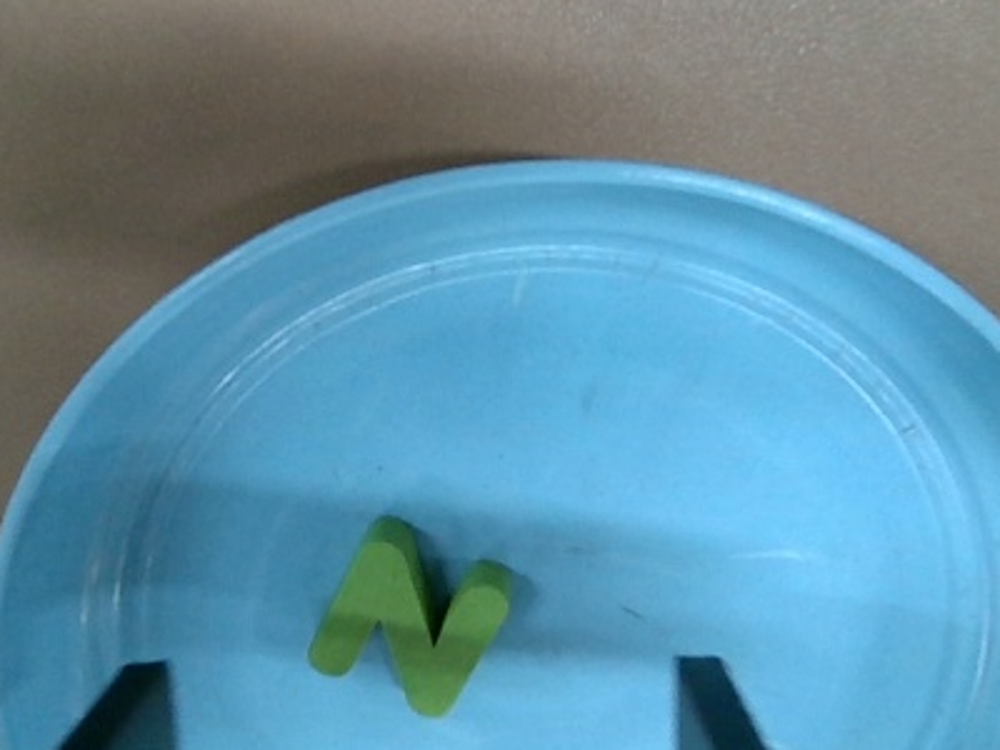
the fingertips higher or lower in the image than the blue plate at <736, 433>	lower
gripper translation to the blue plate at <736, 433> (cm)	right 5.5 / up 4.2 / forward 1.1
